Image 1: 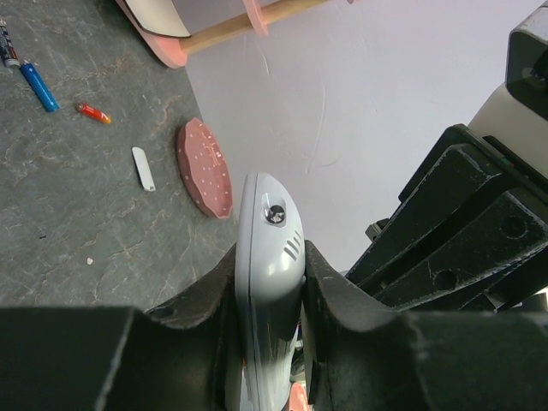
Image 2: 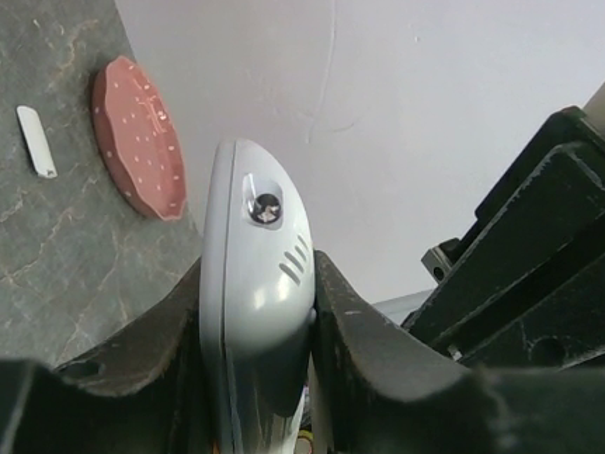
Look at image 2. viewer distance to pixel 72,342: 41.9 centimetres.
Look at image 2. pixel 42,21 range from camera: 49.3 centimetres.
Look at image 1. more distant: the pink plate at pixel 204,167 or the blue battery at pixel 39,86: The pink plate.
